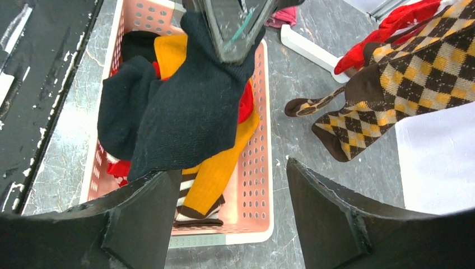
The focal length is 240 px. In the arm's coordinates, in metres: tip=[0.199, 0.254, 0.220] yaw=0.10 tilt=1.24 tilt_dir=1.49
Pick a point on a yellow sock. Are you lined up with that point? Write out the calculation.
Yellow sock: pixel (217, 169)
Spot straight below the gripper: (161, 189)
Offset right in the image ≈ 0.059 m
Offset up in the image ≈ 0.024 m
Image right, in the arm's axes = (cos(yaw), sin(yaw)) = (cos(0.10), sin(0.10)) = (0.995, 0.100)
Image up, in the arm's axes = (-sin(yaw), cos(yaw)) = (-0.100, 0.995)
Move = offset right * image right + offset up * image up = 0.059 * (0.995, 0.100) + 0.024 * (-0.100, 0.995) = (0.056, 0.030) m
Goal = tip + move = (0.199, 0.254) + (0.056, 0.030) = (0.255, 0.284) m
Length of the move = sqrt(0.056^2 + 0.030^2) = 0.064 m
Lined up (within 0.02 m)? 0.064 >= 0.02, so no
